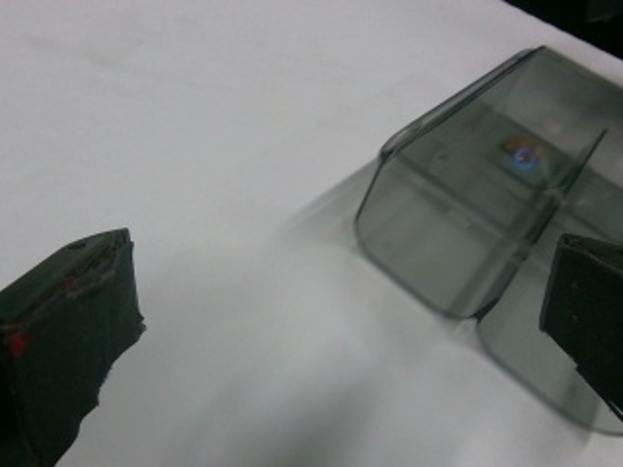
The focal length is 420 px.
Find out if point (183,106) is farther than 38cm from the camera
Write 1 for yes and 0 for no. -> 0
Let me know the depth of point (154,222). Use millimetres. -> around 166mm
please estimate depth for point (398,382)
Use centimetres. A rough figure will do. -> around 15cm
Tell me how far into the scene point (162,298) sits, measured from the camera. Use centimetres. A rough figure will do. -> around 15cm
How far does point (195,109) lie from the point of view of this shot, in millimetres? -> around 218mm
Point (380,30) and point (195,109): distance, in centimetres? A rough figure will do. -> around 20cm
